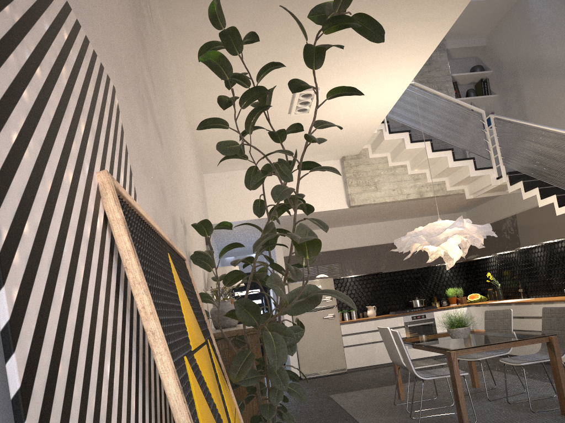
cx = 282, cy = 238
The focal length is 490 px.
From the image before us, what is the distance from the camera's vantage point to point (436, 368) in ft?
25.8

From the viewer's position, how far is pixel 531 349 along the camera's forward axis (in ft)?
23.8

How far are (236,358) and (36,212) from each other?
175 cm

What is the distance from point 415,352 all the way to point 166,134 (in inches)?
285

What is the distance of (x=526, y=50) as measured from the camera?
24.6 ft

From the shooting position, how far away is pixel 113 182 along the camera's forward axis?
1.06 metres

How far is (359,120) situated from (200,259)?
366 cm

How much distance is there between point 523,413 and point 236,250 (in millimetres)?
7568

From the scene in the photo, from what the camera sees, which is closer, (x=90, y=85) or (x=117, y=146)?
(x=90, y=85)

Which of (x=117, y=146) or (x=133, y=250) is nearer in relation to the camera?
(x=133, y=250)

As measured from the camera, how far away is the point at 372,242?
9773 millimetres

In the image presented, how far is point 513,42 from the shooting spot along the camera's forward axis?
780cm

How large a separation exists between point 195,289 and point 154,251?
1.06m

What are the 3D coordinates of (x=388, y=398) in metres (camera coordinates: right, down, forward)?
(1.30, 1.98, 6.03)

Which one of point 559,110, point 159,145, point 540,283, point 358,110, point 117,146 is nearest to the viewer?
point 117,146

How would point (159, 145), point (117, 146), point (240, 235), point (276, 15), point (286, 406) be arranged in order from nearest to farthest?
1. point (117, 146)
2. point (159, 145)
3. point (276, 15)
4. point (286, 406)
5. point (240, 235)

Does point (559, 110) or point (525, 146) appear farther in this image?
point (559, 110)

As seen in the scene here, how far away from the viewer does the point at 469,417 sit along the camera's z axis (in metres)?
4.66

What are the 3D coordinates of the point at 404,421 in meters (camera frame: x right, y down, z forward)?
(1.21, 1.82, 4.87)

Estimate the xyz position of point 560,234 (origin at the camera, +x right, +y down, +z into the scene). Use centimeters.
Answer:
(381, -5, 671)

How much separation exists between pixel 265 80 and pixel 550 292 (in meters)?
5.65

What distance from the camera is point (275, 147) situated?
6961 mm

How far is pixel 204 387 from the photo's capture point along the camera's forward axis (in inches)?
57.4
